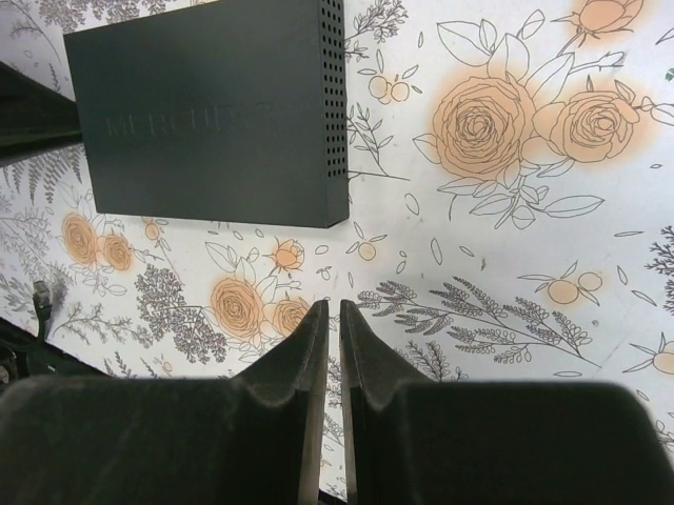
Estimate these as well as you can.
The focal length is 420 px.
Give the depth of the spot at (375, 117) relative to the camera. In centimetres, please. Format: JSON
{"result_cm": 18.8}

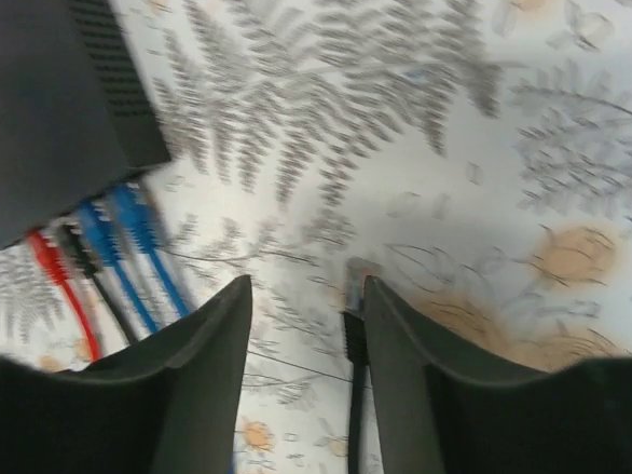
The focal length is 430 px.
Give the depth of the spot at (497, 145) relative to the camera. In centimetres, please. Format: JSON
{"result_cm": 13.1}

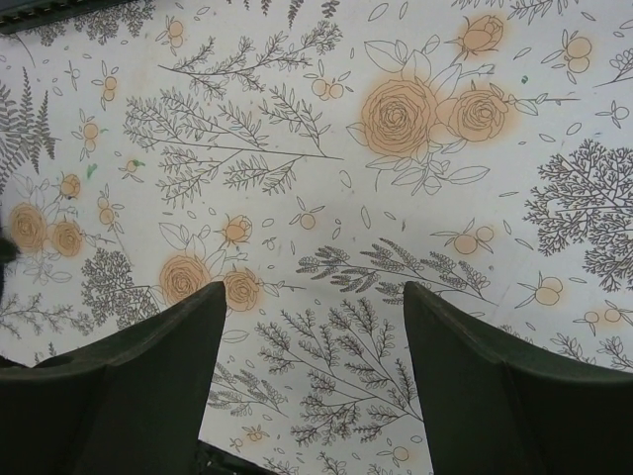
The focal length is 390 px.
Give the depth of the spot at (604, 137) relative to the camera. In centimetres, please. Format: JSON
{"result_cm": 18.3}

